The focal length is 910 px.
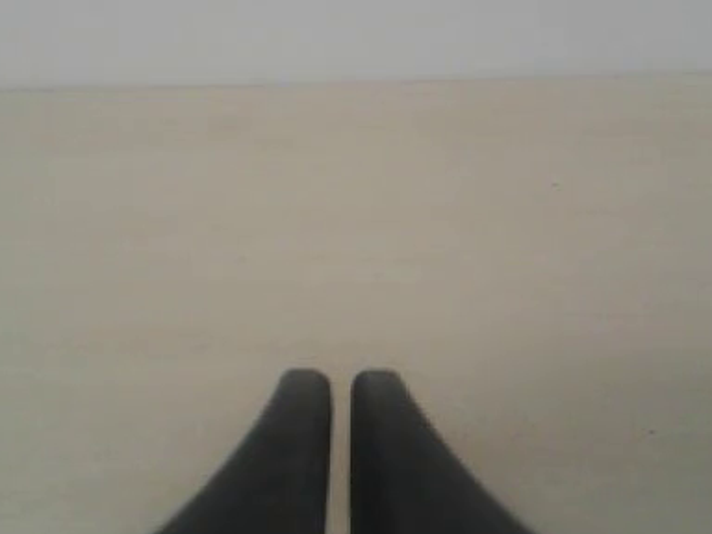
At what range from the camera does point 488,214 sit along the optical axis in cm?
50.8

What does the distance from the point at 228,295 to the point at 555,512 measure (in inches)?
7.70

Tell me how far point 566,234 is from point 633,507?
18.0 centimetres

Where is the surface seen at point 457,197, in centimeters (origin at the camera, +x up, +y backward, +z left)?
(4.0, -52.6, -5.8)

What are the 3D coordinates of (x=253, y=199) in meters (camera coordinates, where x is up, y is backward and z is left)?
(0.040, -0.532, 0.060)

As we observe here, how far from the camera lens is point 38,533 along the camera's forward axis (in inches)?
13.44

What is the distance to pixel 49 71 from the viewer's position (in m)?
0.651

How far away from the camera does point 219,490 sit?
0.084m

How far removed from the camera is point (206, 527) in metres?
0.076

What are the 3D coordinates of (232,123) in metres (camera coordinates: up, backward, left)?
(0.098, -0.615, 0.084)

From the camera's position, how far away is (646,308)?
0.434 metres

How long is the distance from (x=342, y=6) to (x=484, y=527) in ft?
1.914

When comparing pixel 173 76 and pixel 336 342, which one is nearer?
pixel 336 342

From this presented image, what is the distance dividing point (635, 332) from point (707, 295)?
4.7 cm

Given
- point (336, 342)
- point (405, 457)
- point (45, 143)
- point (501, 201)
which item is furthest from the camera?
point (45, 143)

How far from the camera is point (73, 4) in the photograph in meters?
0.619

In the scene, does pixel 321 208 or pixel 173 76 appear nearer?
pixel 321 208

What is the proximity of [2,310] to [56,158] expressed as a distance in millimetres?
157

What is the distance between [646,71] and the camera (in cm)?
66.1

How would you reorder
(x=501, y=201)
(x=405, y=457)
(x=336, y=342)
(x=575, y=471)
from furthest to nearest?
(x=501, y=201) → (x=336, y=342) → (x=575, y=471) → (x=405, y=457)

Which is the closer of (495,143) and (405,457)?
(405,457)

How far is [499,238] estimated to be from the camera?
48.7 cm

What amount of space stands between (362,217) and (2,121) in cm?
28.3
